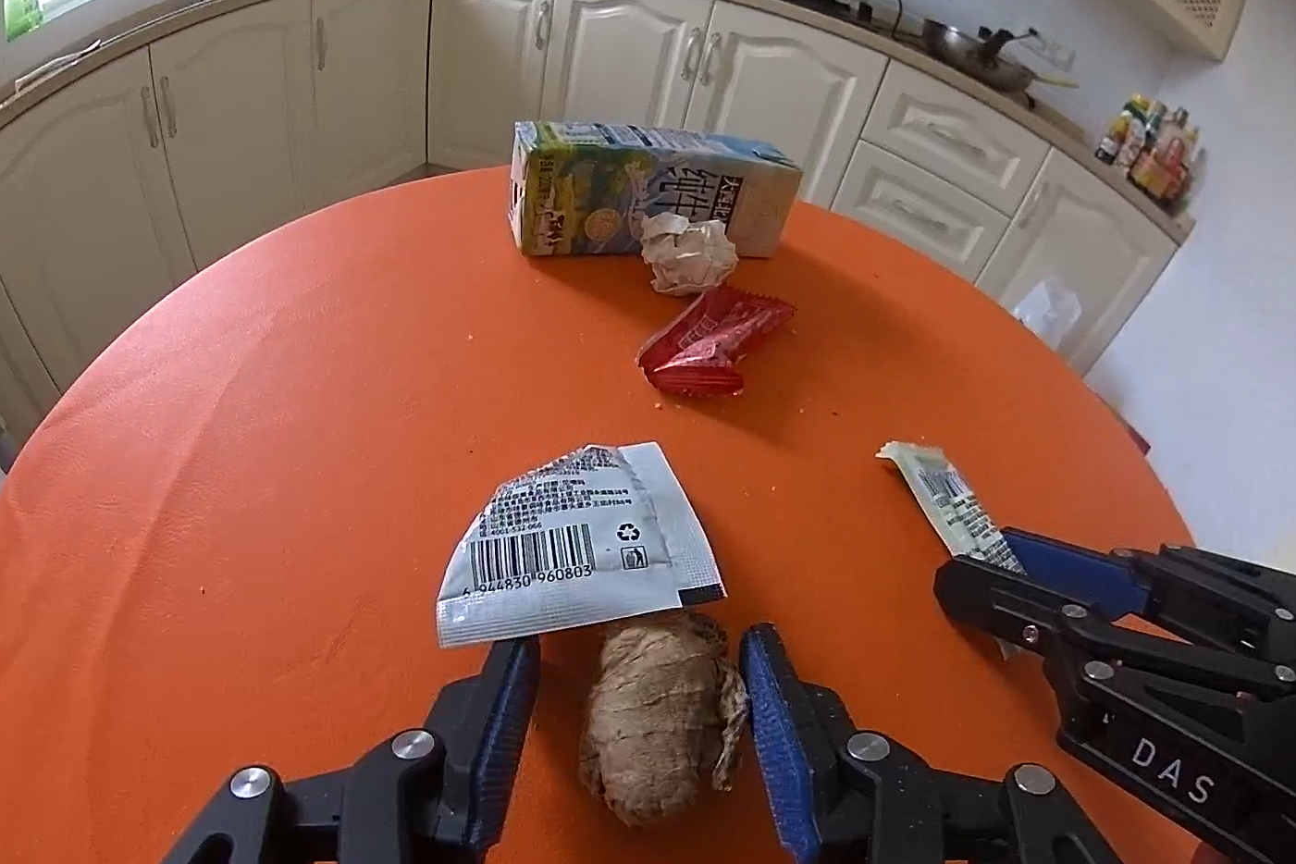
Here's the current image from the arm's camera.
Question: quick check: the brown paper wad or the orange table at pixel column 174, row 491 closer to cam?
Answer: the brown paper wad

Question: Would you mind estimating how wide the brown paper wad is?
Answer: 3.4 centimeters

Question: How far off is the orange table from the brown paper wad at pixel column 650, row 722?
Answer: 17.4 centimeters

